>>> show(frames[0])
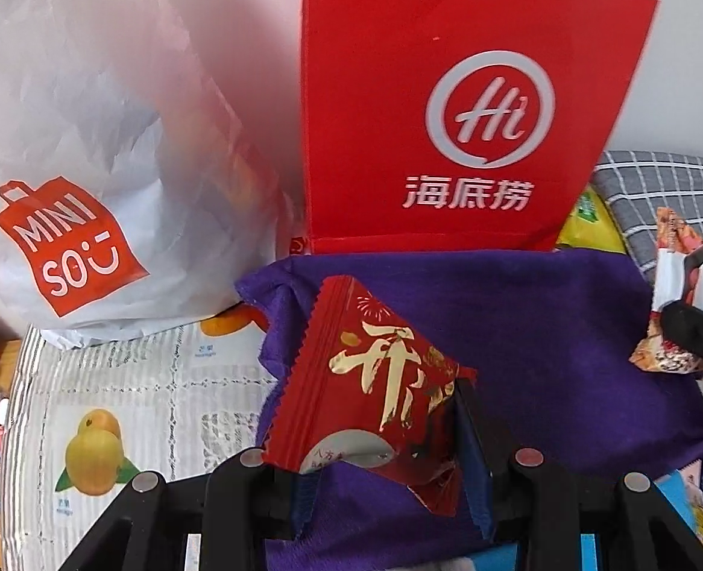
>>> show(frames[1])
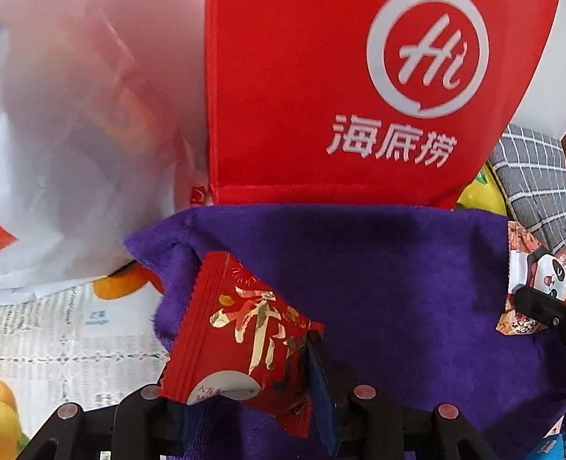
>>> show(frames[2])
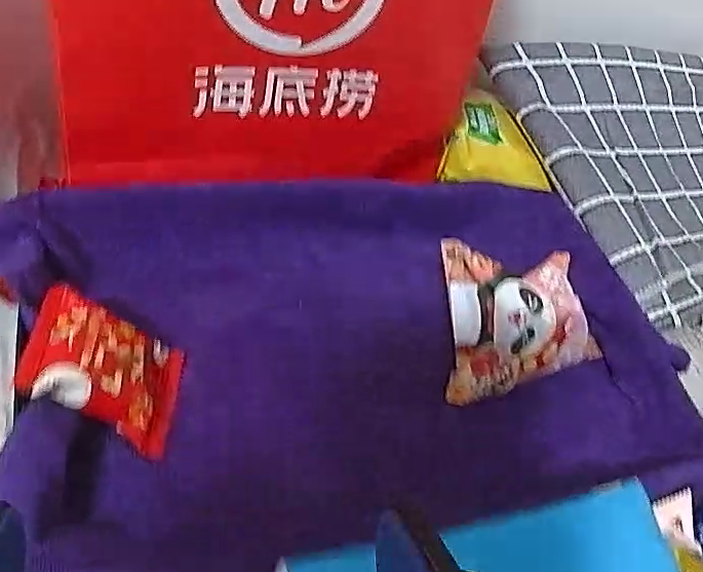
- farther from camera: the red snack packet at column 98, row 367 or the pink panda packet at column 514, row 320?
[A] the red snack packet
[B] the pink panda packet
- B
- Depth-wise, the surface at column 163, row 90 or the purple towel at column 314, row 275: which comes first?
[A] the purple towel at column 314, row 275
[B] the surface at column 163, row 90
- B
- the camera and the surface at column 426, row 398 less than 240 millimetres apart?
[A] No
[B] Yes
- A
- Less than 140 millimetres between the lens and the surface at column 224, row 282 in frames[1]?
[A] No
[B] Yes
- B
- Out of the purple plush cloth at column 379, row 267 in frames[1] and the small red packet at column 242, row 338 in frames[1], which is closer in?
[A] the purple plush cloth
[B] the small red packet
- B
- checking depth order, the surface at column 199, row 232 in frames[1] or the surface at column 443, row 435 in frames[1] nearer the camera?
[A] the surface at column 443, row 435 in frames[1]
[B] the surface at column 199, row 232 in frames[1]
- A
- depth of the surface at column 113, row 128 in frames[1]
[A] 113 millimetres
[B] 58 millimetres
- A
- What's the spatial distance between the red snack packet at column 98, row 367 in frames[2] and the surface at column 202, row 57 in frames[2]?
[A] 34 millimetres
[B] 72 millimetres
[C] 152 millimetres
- C
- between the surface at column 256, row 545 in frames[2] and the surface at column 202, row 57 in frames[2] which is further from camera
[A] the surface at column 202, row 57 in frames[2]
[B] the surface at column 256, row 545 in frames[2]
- A
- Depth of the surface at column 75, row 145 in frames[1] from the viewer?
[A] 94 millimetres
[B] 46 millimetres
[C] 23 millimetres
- A
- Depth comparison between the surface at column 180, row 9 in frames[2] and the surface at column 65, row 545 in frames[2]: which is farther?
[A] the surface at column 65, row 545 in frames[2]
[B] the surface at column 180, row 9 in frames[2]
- B
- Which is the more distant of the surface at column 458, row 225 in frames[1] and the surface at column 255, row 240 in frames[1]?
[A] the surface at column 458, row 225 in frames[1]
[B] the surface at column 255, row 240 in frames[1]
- A
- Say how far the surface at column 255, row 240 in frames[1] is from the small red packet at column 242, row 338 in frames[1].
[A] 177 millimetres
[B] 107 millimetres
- B
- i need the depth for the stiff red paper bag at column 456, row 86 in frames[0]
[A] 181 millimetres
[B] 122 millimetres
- A
